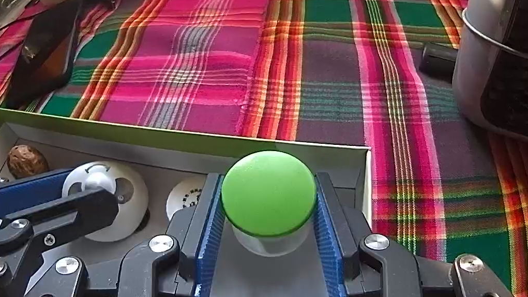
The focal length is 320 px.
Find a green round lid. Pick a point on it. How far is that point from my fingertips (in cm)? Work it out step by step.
Where the fingertips would meet: at (267, 190), depth ≈ 12.9 cm
Green round lid: at (268, 190), depth ≈ 10.5 cm
Ahead = object depth - fingertip depth = 10.5 - 12.9 = -2.4 cm
Right of the fingertips ≈ 0.0 cm
Down from the fingertips ≈ -0.7 cm
Straight-line distance = sqrt(ahead^2 + right^2 + down^2) = sqrt((-2.4)^2 + 0.0^2 + (-0.7)^2) = 2.5 cm
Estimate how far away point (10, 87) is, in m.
0.220
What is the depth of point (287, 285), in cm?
11.5
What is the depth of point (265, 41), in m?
0.221
